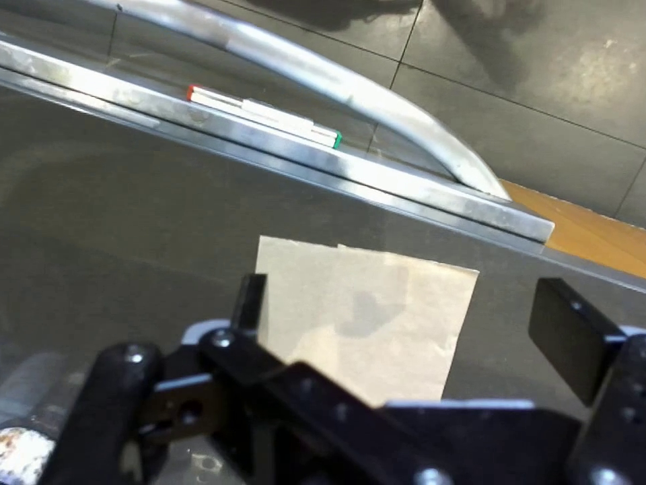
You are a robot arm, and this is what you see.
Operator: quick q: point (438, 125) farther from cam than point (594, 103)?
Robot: No
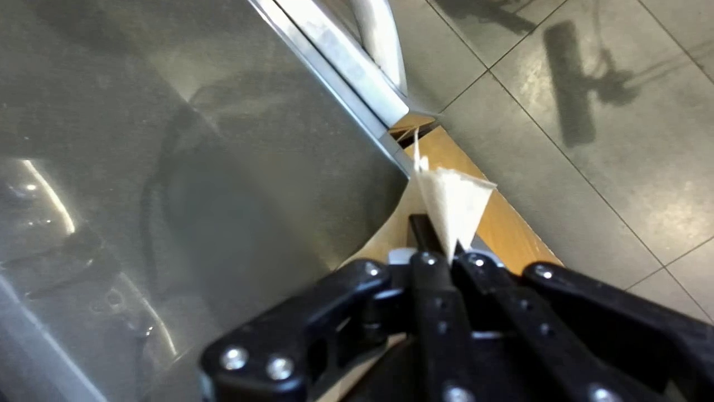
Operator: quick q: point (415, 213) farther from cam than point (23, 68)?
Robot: No
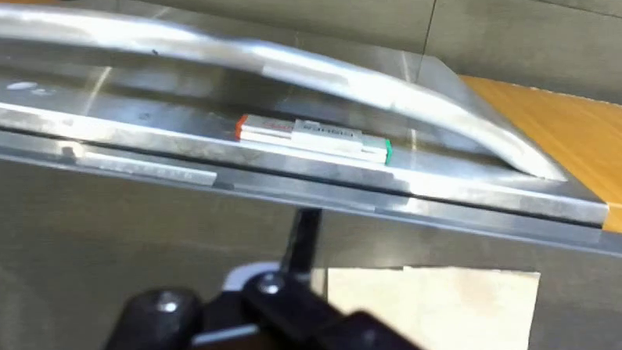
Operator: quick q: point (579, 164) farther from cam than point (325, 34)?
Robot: No
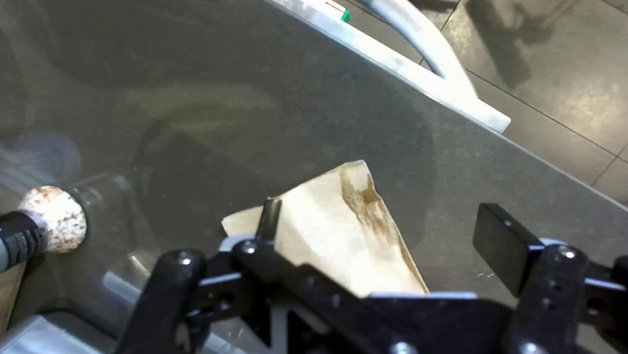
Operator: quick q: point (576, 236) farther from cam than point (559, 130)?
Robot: No
